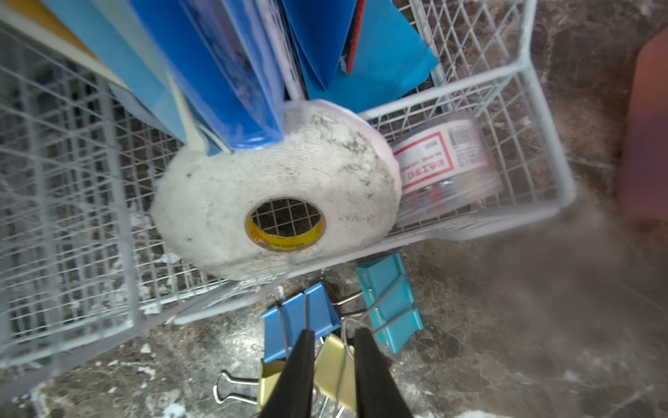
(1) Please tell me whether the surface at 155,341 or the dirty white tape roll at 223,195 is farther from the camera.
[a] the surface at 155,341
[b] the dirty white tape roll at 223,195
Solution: a
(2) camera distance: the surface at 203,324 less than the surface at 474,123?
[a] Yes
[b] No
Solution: b
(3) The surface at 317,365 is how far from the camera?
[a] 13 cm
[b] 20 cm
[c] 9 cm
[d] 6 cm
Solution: a
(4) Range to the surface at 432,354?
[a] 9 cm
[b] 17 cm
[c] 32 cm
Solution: b
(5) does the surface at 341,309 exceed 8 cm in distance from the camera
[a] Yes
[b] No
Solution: a
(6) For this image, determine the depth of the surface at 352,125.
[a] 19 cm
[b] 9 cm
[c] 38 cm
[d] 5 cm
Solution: b
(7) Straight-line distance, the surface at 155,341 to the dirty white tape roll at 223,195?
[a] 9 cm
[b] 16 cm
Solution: b
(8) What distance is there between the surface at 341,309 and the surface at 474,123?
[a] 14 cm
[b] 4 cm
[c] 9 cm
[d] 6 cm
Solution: a
